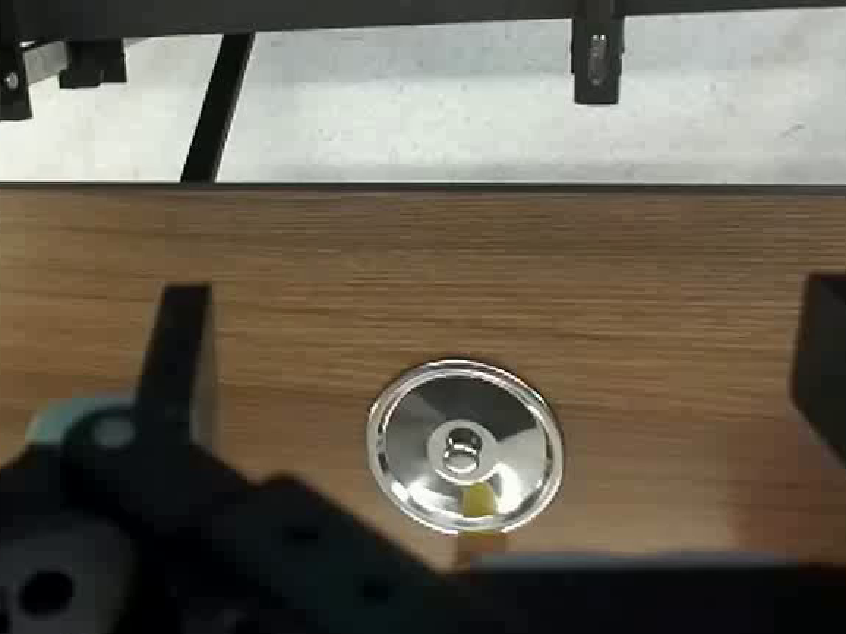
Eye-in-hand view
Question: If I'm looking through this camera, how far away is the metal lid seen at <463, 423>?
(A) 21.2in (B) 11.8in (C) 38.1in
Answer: (A)

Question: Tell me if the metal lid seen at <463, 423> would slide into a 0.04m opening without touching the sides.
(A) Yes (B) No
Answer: (B)

